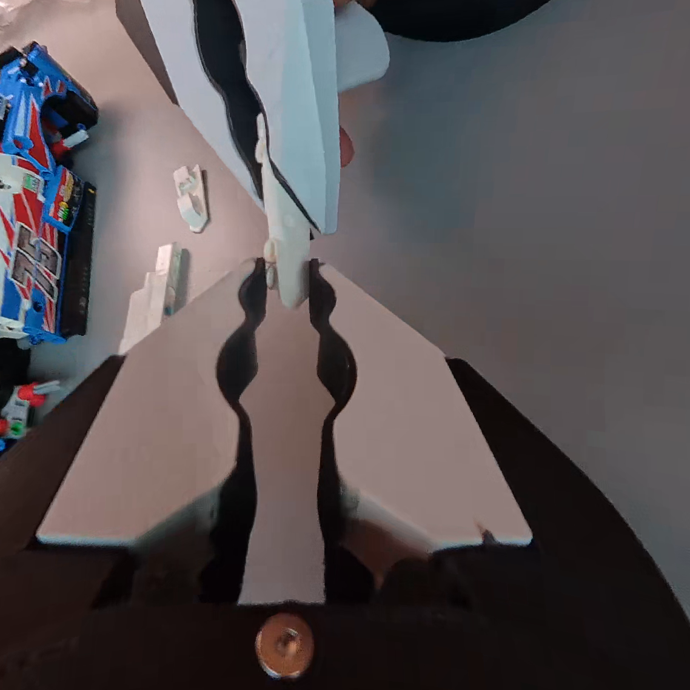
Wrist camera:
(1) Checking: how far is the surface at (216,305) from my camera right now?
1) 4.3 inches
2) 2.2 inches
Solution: 1) 4.3 inches
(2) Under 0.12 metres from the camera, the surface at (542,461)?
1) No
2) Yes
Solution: 2) Yes
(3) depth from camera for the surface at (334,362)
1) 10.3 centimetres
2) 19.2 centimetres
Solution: 1) 10.3 centimetres
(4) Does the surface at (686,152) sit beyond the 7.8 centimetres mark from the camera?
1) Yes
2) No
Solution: 1) Yes
